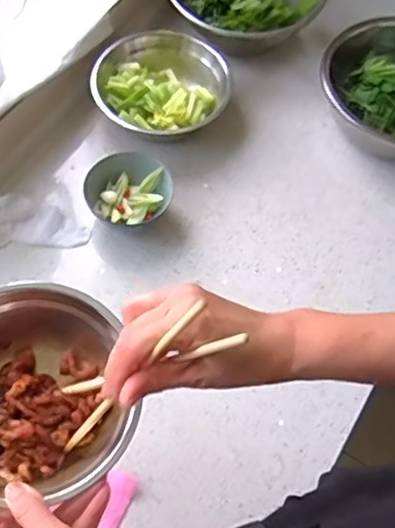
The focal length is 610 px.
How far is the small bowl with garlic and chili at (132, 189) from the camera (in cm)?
80.0
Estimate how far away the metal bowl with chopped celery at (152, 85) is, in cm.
87.2
